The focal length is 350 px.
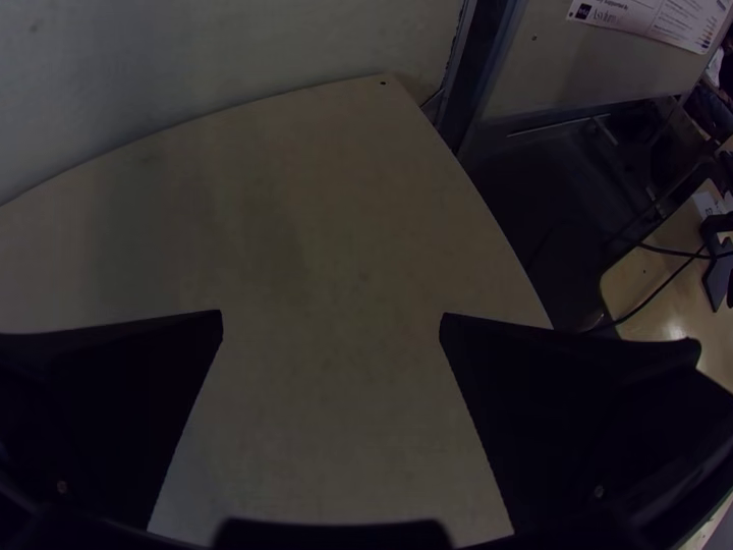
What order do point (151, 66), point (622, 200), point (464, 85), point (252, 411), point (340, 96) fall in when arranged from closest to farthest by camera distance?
point (252, 411)
point (151, 66)
point (340, 96)
point (464, 85)
point (622, 200)

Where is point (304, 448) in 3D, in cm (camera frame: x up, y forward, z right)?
(-13.1, 23.7, -4.2)

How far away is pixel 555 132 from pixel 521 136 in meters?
0.282

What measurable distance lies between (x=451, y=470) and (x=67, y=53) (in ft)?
1.687

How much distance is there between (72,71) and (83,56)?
2.3 cm

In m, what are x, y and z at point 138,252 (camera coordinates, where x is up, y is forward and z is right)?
(0.016, 0.274, -0.209)

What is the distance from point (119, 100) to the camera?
0.908 ft

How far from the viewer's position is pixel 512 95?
0.531 meters

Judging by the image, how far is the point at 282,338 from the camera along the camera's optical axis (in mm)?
265

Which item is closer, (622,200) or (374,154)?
(374,154)

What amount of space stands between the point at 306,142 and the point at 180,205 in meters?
0.143

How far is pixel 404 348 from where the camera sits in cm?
27.3

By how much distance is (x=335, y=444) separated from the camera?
0.788ft

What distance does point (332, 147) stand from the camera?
338mm

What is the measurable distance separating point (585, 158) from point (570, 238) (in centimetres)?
57.7

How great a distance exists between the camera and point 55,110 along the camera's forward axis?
0.237m

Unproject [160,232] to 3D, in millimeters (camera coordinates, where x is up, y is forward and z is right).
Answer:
(35, 284, -191)

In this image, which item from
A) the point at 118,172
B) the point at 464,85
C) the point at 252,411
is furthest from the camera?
the point at 464,85

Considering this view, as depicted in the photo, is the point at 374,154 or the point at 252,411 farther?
the point at 374,154

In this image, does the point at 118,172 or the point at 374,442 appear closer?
the point at 374,442

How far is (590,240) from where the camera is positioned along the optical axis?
1356 mm

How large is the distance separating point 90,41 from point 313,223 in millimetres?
297

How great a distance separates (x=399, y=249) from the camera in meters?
0.303
